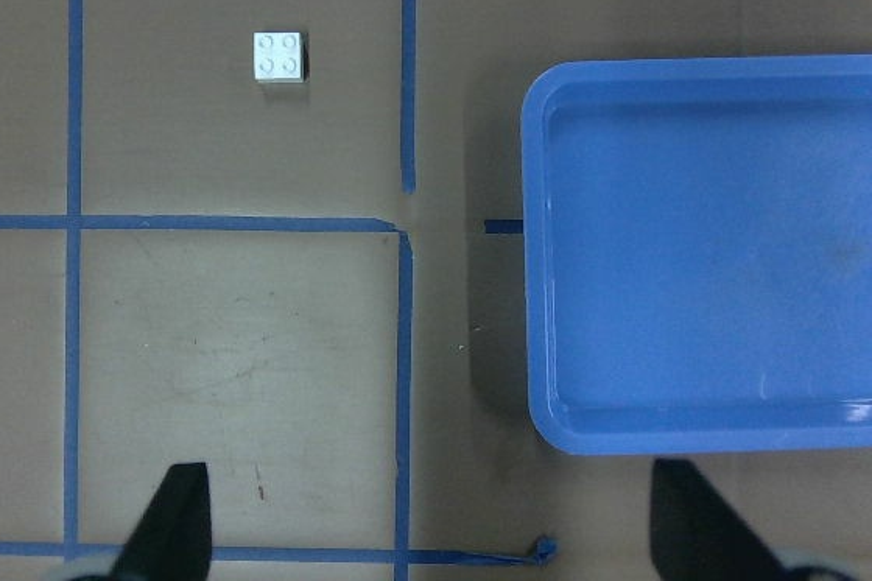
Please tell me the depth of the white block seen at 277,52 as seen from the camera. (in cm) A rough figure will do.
51cm or so.

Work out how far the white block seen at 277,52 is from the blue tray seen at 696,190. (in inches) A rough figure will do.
Roughly 12in.

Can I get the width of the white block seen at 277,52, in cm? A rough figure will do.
Just about 3cm.

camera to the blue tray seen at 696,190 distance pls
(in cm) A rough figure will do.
51cm, roughly.

